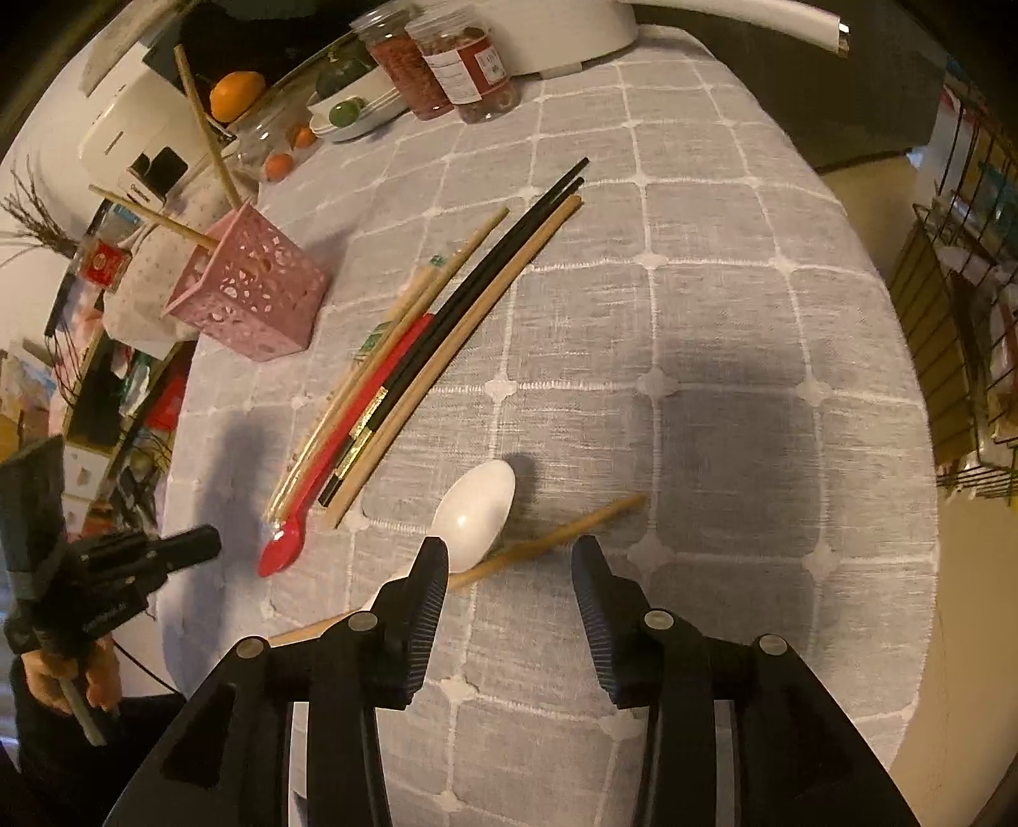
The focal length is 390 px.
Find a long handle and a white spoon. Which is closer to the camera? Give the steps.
Long handle: at (210, 245), depth ≈ 19.5 cm
White spoon: at (471, 512), depth ≈ 14.3 cm
Compare the depths: 14.3 < 19.5
Answer: white spoon
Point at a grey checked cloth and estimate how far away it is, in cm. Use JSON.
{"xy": [701, 345], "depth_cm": 15.3}
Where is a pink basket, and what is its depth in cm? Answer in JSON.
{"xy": [256, 297], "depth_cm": 19.7}
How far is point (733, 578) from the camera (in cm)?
12.4
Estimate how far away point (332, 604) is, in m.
0.184
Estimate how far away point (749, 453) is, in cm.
13.4
